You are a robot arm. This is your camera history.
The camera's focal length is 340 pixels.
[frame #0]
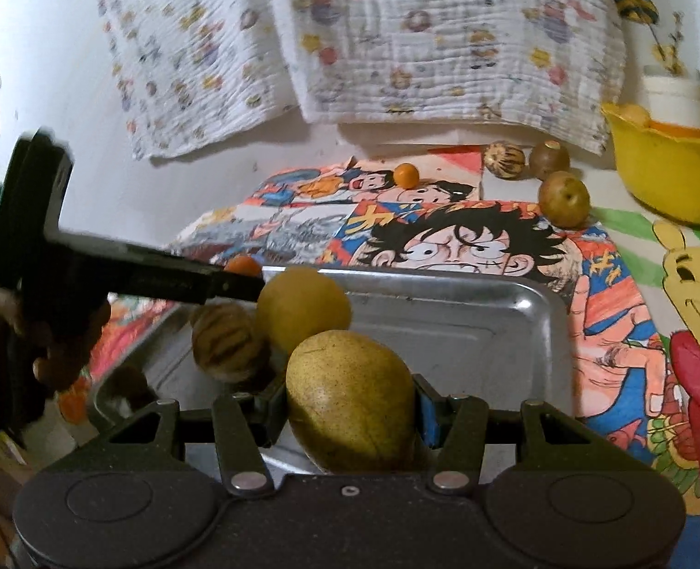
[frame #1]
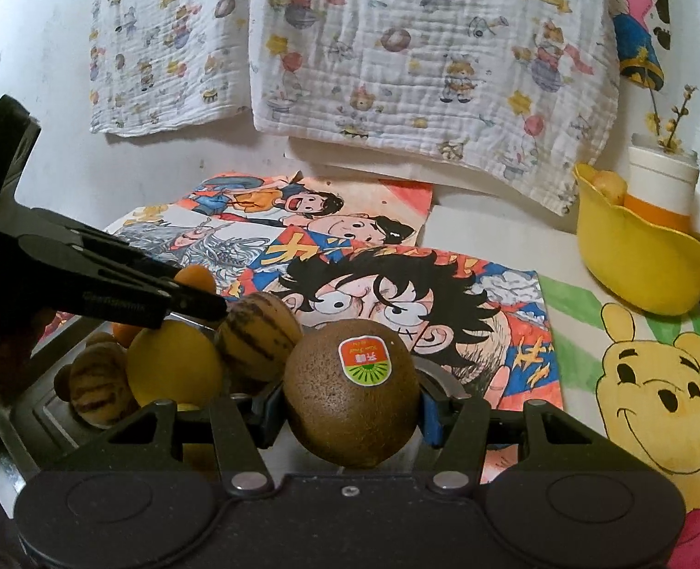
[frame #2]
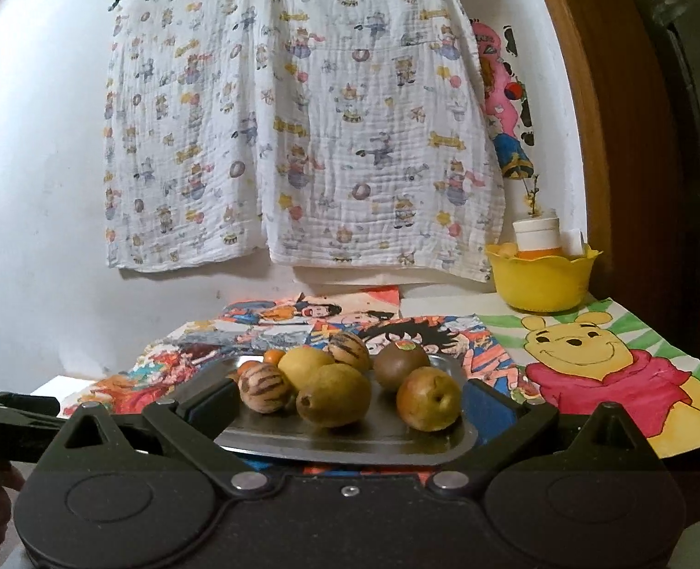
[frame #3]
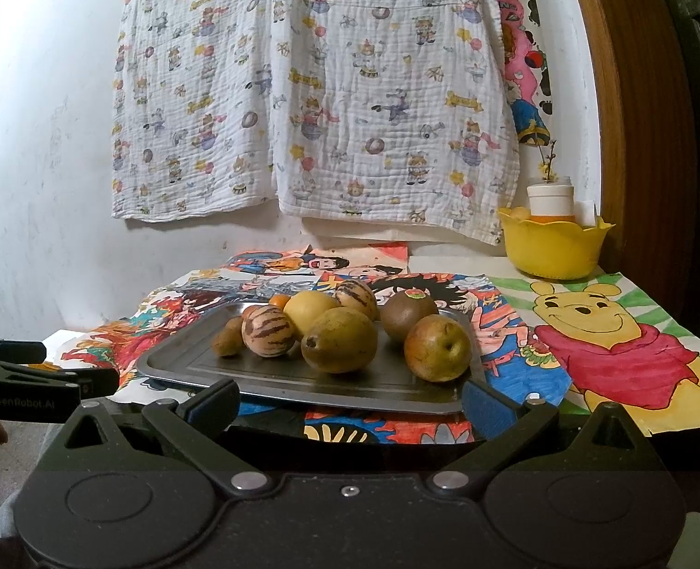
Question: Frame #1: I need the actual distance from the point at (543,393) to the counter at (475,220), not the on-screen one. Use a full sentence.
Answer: The estimated distance from the counter at (475,220) to the point at (543,393) is 28.2 centimeters.

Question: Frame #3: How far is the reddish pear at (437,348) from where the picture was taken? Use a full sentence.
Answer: Looking through the camera, the reddish pear at (437,348) is about 23.1 centimeters away.

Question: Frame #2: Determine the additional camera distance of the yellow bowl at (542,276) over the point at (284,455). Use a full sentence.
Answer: Along the viewing axis, the yellow bowl at (542,276) lies beyond the point at (284,455) by 23.2 centimeters.

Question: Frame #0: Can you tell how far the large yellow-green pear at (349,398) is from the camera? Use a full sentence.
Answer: The camera is separated from the large yellow-green pear at (349,398) by 10.2 centimeters.

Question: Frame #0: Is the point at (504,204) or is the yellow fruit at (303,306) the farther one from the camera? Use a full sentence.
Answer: Of the point at (504,204) and the yellow fruit at (303,306), the one sitting further away is the point at (504,204).

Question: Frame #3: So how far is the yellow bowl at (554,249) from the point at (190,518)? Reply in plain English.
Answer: Straight-line distance, the yellow bowl at (554,249) to the point at (190,518): 52.9 centimeters.

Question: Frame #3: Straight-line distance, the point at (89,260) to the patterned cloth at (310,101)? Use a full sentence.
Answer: The distance from the point at (89,260) to the patterned cloth at (310,101) is 84.6 centimeters.

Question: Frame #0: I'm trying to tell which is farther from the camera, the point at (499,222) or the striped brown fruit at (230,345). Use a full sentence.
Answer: Looking at the point at (499,222) and the striped brown fruit at (230,345), the one further back is the point at (499,222).

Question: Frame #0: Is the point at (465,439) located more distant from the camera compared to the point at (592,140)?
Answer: Nope.

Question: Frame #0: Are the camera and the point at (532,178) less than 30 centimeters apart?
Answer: Nope.

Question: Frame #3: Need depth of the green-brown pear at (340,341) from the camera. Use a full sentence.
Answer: The camera sees the green-brown pear at (340,341) at a depth of 25.3 centimeters.

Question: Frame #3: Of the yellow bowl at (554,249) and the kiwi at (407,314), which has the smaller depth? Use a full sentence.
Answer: Of the two, the yellow bowl at (554,249) and the kiwi at (407,314), the one nearest the camera is the kiwi.

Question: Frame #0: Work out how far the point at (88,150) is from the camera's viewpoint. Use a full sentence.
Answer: Along the camera's viewing axis, the point at (88,150) is 78.5 centimeters out.

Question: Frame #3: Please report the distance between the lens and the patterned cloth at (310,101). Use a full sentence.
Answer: Along the camera's viewing axis, the patterned cloth at (310,101) is 58.7 centimeters out.

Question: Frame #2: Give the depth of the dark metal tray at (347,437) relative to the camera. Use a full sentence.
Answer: The distance between the camera and the dark metal tray at (347,437) comes out to 26.4 centimeters.

